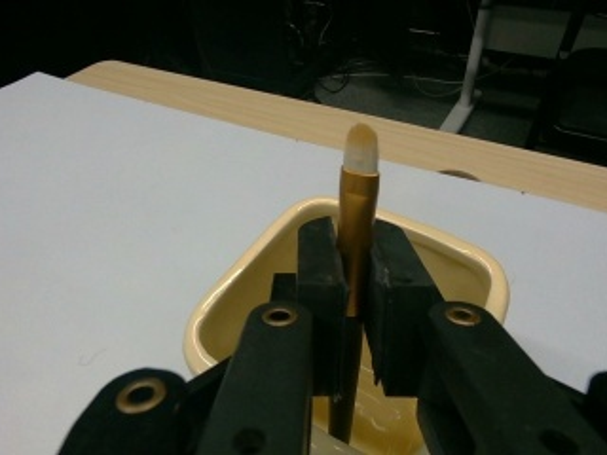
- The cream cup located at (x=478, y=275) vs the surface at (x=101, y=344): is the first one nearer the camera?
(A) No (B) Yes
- (B) Yes
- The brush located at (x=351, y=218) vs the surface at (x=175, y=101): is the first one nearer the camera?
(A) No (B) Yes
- (B) Yes
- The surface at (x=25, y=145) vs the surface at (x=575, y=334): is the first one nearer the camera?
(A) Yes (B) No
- (B) No
